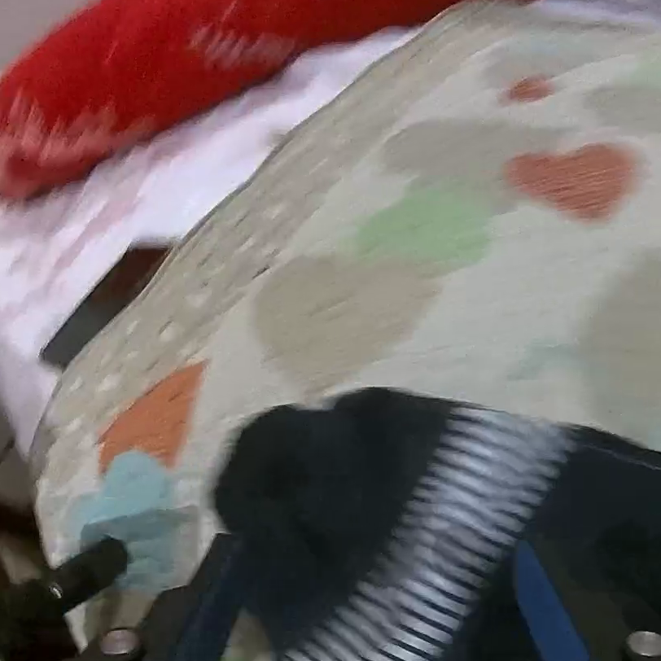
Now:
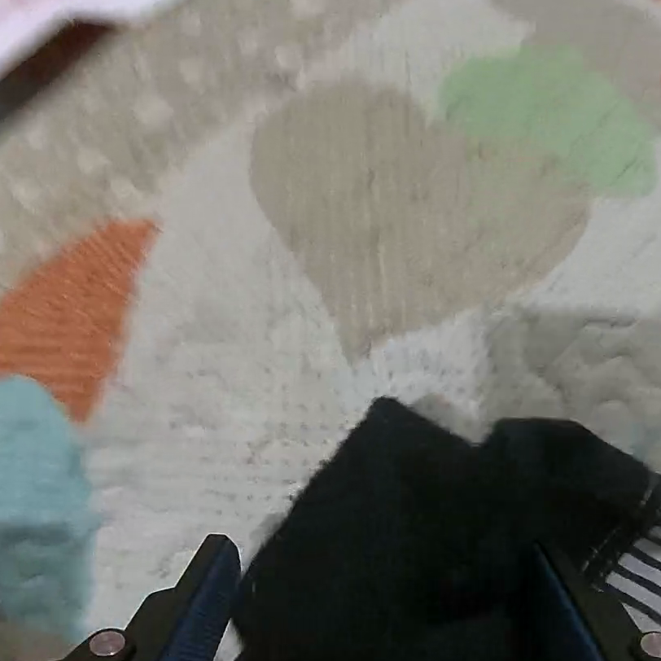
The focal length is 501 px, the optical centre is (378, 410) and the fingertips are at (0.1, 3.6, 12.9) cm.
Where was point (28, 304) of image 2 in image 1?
[138, 414]
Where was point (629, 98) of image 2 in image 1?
[478, 196]
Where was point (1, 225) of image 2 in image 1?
[115, 374]
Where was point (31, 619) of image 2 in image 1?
[137, 586]
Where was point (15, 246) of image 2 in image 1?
[126, 385]
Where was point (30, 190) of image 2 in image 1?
[132, 353]
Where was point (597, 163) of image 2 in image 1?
[449, 252]
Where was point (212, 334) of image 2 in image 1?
[238, 409]
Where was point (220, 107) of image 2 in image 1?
[233, 289]
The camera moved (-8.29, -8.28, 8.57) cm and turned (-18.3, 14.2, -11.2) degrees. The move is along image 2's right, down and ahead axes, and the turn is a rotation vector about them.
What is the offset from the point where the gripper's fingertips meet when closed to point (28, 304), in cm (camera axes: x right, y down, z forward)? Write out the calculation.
Same point in image 1: (138, 414)
Lens distortion: too large to triangulate
Depth ≈ 14.8 cm
Right of the camera ≈ -12.8 cm
Down from the camera ≈ -3.9 cm
Offset = (right, down, depth) - fingertips = (-12.8, -3.9, 14.8) - (0.1, 3.6, 12.9) = (-12.9, -7.5, 1.9) cm
Between the fingers? no
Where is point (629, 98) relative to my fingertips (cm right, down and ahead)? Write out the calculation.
Same point in image 1: (478, 196)
Lens distortion: too large to triangulate
Depth ≈ 17.3 cm
Right of the camera ≈ 11.4 cm
Down from the camera ≈ -14.1 cm
Offset = (right, down, depth) - fingertips = (11.4, -14.1, 17.3) - (0.1, 3.6, 12.9) = (11.3, -17.7, 4.4) cm
Between the fingers? no
